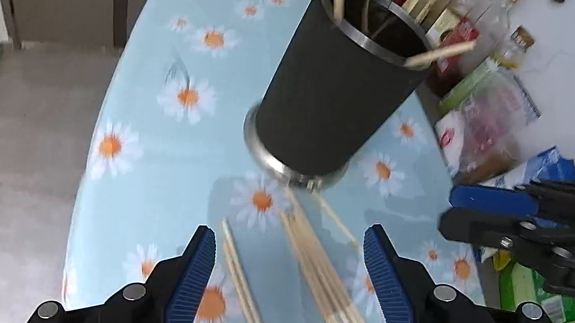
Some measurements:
**Give me the range from the camera to the black round utensil holder.
Options: 8.2 inches | 4.2 inches**
8.2 inches

**Give me the range from the camera to the daisy-print cloth.
Options: 18.6 inches | 5.9 inches | 10.4 inches | 3.3 inches**
10.4 inches

**Could you tell me whether the black round utensil holder would fit into a gap 5 inches wide?
Options: No | Yes**
Yes

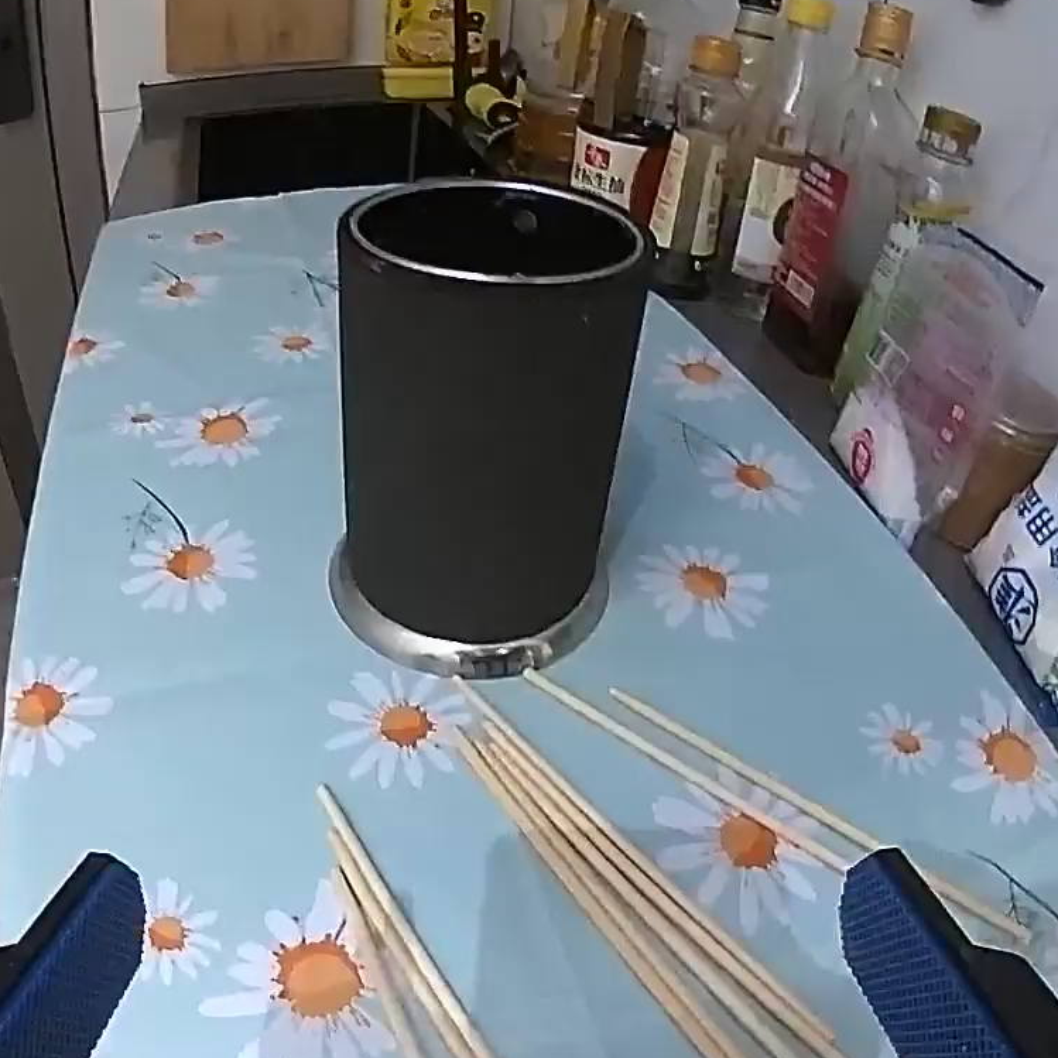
**Give me the range from the camera to the black round utensil holder.
Options: 20.7 inches | 45.1 inches | 9.5 inches**
9.5 inches

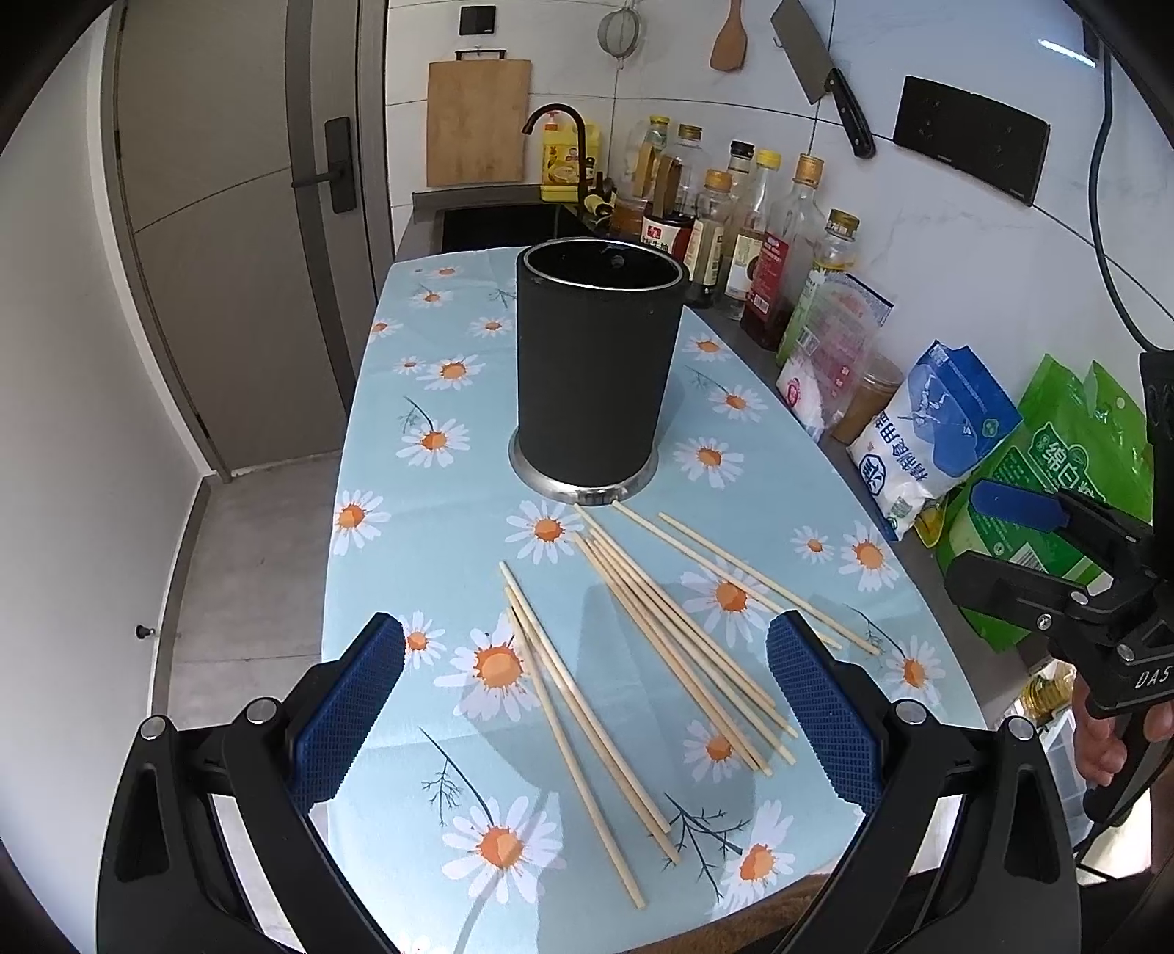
**Give me the range from the camera to the daisy-print cloth.
Options: 4.5 inches | 7.0 inches**
7.0 inches

